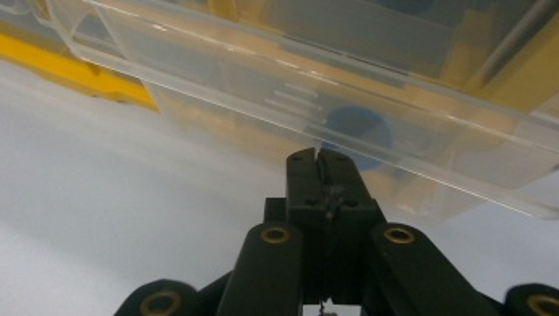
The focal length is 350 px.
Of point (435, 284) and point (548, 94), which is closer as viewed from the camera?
point (435, 284)

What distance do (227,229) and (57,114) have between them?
17.4 cm

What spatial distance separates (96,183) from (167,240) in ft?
0.240

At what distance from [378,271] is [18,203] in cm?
29.0

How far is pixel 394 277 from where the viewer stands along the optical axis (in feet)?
0.206

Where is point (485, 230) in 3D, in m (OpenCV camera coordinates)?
(0.152, 0.054, 0.257)

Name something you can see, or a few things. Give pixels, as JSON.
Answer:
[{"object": "clear drawer", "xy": [303, 70]}]

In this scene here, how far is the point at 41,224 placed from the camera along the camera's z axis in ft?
0.848

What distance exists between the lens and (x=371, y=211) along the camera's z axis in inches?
3.26

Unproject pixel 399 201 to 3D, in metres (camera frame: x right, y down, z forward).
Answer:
(0.087, 0.032, 0.254)

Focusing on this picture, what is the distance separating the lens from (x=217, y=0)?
0.154 metres

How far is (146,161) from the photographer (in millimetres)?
276

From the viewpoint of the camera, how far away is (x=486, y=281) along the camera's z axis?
9.63 inches

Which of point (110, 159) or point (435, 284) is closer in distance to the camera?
point (435, 284)

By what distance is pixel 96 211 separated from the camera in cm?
26.2

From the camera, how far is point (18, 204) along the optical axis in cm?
26.4

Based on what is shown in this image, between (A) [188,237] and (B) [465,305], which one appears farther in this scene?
(A) [188,237]

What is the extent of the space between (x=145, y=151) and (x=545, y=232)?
0.309m
